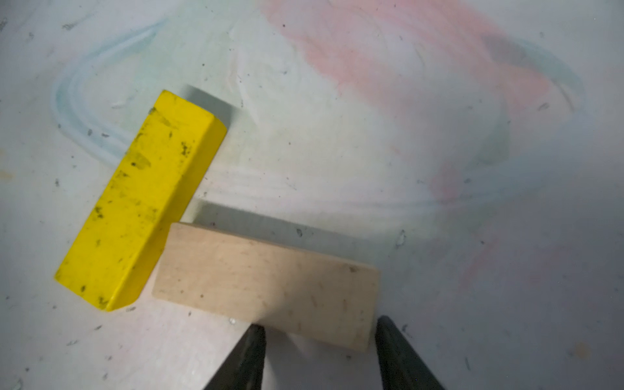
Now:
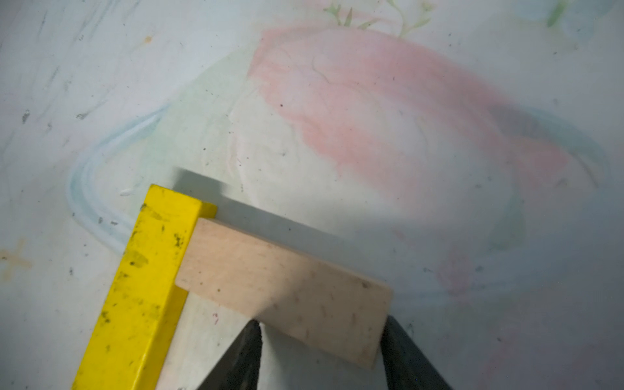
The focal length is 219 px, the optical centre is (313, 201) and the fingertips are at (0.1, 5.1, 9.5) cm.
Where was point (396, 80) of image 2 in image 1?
[397, 7]
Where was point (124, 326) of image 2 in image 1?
[118, 223]
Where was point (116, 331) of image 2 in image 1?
[108, 228]
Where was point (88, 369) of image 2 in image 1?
[74, 259]
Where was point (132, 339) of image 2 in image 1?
[124, 237]
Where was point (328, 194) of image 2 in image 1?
[329, 112]
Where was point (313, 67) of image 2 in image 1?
out of view
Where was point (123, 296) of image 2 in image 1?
[120, 195]
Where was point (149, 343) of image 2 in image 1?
[142, 244]
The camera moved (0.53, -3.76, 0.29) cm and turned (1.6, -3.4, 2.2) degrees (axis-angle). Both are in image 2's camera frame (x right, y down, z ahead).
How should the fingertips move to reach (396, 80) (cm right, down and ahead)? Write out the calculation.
Match in image 1: (397, 7)
Lens distortion: small
With the camera's turn undone = (397, 7) rotated by (-1.6, 3.4, -2.2) degrees = (403, 10)
Disparity in y = 10 - 80 = -70 px
Pixels from centre = 10 - 201 = -191 px
Depth = (focal length × move down - pixels from centre × move ahead) / disparity = (219 × (-3.76) - (-191) × 0.29) / (-70) = (-823.44 - (-55.39)) / (-70) = -768.05 / (-70) = 11.0 cm
Right of the camera ≈ 4.1 cm
Down from the camera ≈ -5.7 cm
Offset = (right, down, depth) - fingertips = (4.1, -5.7, 11.0) - (0.1, 5.1, 9.5) = (4.0, -10.8, 1.5) cm
Between the fingers? no
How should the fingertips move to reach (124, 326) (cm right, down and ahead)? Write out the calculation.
Match in image 1: (118, 223)
Lens distortion: small
With the camera's turn undone = (118, 223) rotated by (-1.6, 3.4, -2.2) degrees = (141, 235)
Disparity in y = 235 - 326 = -91 px
Pixels from centre = 235 - 201 = 34 px
Depth = (focal length × move down - pixels from centre × move ahead) / disparity = (219 × (-3.76) - 34 × 0.29) / (-91) = (-823.44 - 9.86) / (-91) = -833.3 / (-91) = 9.2 cm
Right of the camera ≈ -7.9 cm
Down from the camera ≈ 4.9 cm
Offset = (right, down, depth) - fingertips = (-7.9, 4.9, 9.2) - (0.1, 5.1, 9.5) = (-8.0, -0.2, -0.3) cm
Between the fingers? no
